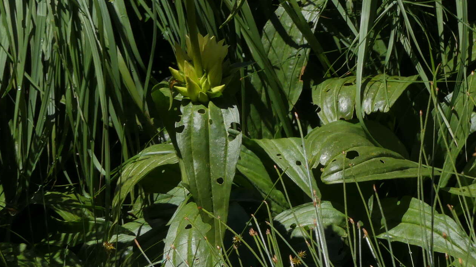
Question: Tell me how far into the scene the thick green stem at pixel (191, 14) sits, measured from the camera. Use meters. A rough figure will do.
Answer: 0.87 meters

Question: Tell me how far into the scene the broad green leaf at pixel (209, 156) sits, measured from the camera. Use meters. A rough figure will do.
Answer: 0.88 meters

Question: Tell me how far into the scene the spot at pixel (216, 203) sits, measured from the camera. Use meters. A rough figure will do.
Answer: 0.87 meters

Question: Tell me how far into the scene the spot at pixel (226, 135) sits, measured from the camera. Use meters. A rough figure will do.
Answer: 0.88 meters

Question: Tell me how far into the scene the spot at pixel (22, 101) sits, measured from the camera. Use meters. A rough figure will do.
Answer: 1.01 meters

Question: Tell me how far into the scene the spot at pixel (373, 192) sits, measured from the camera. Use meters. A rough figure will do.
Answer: 1.04 meters

